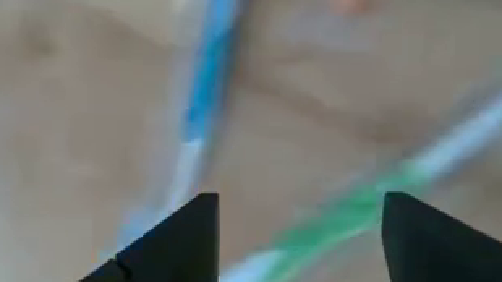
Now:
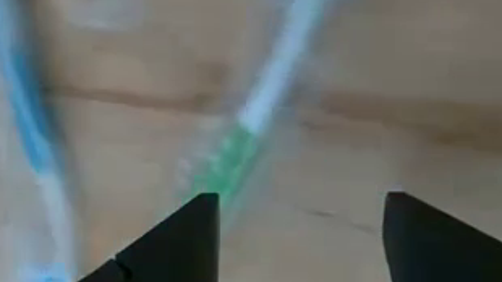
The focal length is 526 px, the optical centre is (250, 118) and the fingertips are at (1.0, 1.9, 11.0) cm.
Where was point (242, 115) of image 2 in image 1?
[416, 158]
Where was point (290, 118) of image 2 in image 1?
[463, 176]
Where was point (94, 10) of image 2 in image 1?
[307, 27]
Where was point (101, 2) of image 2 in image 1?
[319, 23]
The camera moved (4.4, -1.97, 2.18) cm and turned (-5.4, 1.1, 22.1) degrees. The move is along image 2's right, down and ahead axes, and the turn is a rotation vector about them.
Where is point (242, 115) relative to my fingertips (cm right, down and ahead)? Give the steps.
Same point in image 1: (416, 158)
Lens distortion: small
Without the rotation = (416, 158) rotated by (5.4, -1.1, -22.1) degrees = (399, 46)
Parallax in x = 399 − 242 = 157 px
Pixels from centre = 399 − 250 = 149 px
Depth = (focal length × move right − pixels from centre × move ahead) / parallax = (526 × 4.4 − 149 × 2.18) / 157 = (2314.4 − 324.82) / 157 = 1989.58 / 157 = 12.7 cm
Right of the camera = (x − centre x) × depth / focal length = (242 − 250) × 12.7 / 526 = -0.2 cm
Down from the camera = (y − centre y) × depth / focal length = (115 − 118) × 12.7 / 526 = -0.1 cm
Offset = (right, down, depth) − fingertips = (-0.2, -0.1, 12.7) − (1.0, 1.9, 11.0) = (-1.2, -2.0, 1.7) cm
Between the fingers? no
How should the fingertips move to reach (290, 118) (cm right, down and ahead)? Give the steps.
Same point in image 1: (463, 176)
Lens distortion: small
Without the rotation = (463, 176) rotated by (5.4, -1.1, -22.1) degrees = (449, 45)
Parallax in x = 449 − 290 = 159 px
Pixels from centre = 449 − 250 = 199 px
Depth = (focal length × move right − pixels from centre × move ahead) / parallax = (526 × 4.4 − 199 × 2.18) / 159 = (2314.4 − 433.82) / 159 = 1880.58 / 159 = 11.8 cm
Right of the camera = (x − centre x) × depth / focal length = (290 − 250) × 11.8 / 526 = 0.9 cm
Down from the camera = (y − centre y) × depth / focal length = (118 − 118) × 11.8 / 526 = 0.0 cm
Offset = (right, down, depth) − fingertips = (0.9, 0.0, 11.8) − (1.0, 1.9, 11.0) = (-0.1, -1.9, 0.8) cm
Between the fingers? maybe
